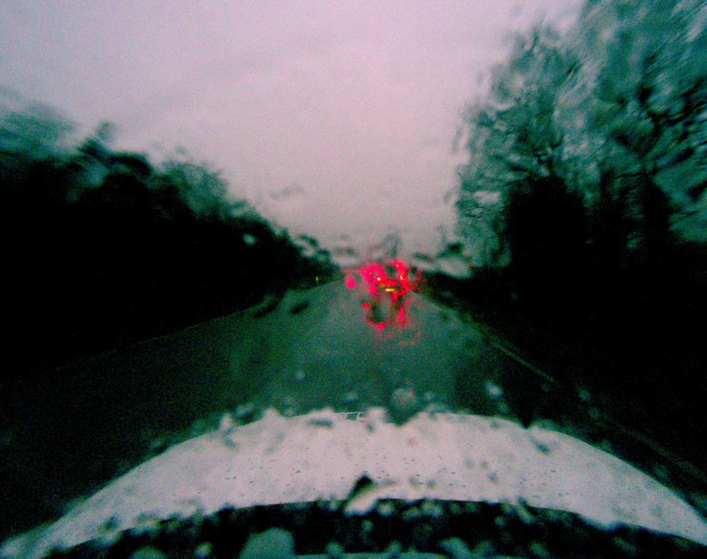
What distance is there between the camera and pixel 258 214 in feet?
116

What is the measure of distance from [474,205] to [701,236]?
14.9 metres

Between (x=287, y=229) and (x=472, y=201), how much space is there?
100ft

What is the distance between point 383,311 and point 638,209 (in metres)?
13.5

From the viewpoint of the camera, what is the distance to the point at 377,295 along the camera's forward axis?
1869 centimetres

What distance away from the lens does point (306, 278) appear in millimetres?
40840

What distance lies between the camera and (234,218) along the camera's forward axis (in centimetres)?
2745

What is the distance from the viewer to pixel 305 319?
39.4 ft

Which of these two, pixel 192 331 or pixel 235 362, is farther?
pixel 192 331

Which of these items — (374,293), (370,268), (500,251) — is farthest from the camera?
(370,268)

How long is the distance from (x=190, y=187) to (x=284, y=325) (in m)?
15.0

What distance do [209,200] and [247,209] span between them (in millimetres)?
10351

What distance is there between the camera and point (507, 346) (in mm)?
7545

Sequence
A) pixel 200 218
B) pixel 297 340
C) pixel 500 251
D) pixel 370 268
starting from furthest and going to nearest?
pixel 370 268
pixel 500 251
pixel 200 218
pixel 297 340

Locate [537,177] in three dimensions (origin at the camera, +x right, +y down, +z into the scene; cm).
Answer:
(1090, -591, 2187)

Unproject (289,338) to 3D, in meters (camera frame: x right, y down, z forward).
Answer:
(-1.42, 1.30, 8.67)

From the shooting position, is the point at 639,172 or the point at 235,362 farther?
the point at 639,172

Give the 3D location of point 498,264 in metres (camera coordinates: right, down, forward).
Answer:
(9.60, -0.95, 24.73)

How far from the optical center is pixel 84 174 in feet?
45.9

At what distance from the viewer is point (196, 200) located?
2277 cm

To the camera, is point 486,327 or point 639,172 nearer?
point 486,327

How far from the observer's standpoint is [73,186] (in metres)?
14.0

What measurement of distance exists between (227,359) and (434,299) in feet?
46.2
